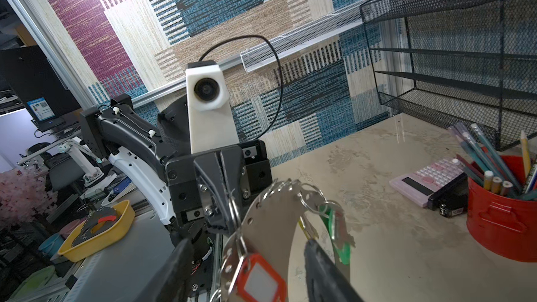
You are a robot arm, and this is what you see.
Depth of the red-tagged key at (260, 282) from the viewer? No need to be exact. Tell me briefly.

4 inches or so.

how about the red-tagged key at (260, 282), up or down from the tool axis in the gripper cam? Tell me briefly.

Direction: down.

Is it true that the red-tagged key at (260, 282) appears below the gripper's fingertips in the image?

Yes.

